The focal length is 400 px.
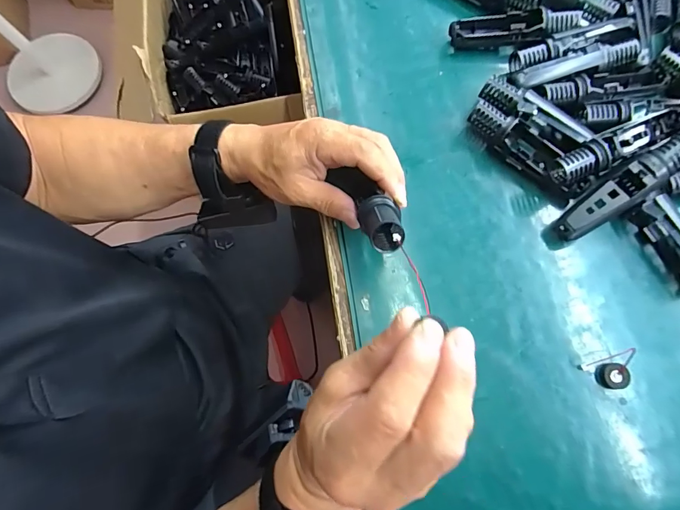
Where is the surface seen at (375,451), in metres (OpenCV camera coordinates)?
(0.015, 0.085, 0.169)

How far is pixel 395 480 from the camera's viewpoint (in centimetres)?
17.3

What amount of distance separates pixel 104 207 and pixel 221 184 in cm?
11.5

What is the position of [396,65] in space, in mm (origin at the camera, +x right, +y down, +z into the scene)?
(58, -192, 412)

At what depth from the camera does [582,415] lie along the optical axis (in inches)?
12.43

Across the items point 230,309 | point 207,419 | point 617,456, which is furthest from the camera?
point 230,309

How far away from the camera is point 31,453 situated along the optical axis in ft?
0.685

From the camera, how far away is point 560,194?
1.190 feet

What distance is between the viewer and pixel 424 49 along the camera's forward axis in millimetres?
419

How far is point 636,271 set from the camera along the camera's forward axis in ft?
1.159

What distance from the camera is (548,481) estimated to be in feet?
0.997

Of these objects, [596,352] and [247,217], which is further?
[247,217]

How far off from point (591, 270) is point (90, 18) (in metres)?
1.781

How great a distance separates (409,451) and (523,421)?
0.639 ft

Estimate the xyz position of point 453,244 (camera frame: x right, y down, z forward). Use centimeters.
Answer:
(10.3, -0.9, 36.1)

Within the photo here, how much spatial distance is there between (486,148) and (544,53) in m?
0.105

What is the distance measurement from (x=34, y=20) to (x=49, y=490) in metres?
1.775

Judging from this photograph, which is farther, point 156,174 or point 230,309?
point 230,309

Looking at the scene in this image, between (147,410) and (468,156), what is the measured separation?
356 millimetres

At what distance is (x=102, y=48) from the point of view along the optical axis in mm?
1508

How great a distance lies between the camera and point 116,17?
1.410m

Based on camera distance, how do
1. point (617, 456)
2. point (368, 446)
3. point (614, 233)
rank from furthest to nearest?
point (614, 233)
point (617, 456)
point (368, 446)

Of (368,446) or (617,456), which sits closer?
(368,446)
